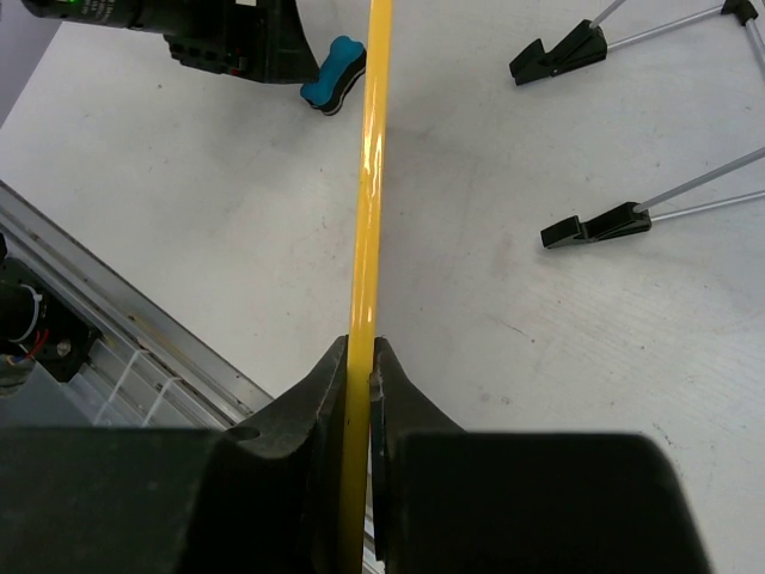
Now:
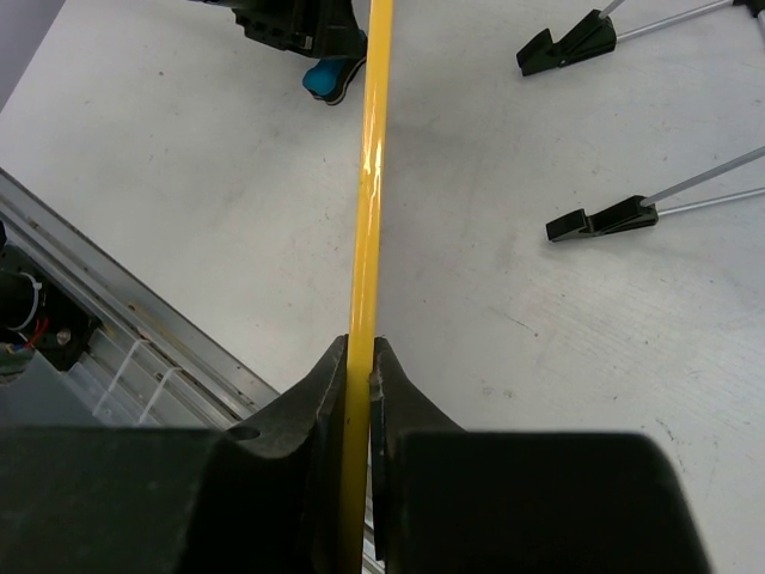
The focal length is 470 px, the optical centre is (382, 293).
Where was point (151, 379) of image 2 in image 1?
[150, 389]
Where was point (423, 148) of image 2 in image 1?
[419, 157]
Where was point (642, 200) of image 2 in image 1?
[635, 206]
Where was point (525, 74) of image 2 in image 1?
[518, 84]
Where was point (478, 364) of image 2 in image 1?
[476, 370]
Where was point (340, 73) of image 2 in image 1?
[337, 84]
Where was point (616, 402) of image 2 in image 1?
[613, 407]
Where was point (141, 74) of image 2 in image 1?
[140, 87]
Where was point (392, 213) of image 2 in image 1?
[389, 222]
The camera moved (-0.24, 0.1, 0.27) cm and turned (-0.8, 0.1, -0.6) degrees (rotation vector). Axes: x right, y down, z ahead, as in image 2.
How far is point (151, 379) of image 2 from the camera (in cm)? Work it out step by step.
Same point in image 1: (150, 389)
Lens distortion: small
With the camera's turn undone = (150, 389) rotated by (0.8, -0.1, 0.6) degrees = (149, 380)
Shift in x = 149 - 151 = -2 px, too small to triangulate
Depth ≈ 46.6 cm
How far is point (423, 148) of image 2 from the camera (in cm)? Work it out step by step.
Same point in image 1: (419, 157)
Lens distortion: small
With the camera's turn undone = (419, 157) rotated by (0.8, -0.1, 0.6) degrees = (420, 150)
Shift in x = 420 - 423 = -3 px, too small to triangulate
Depth ≈ 40.8 cm
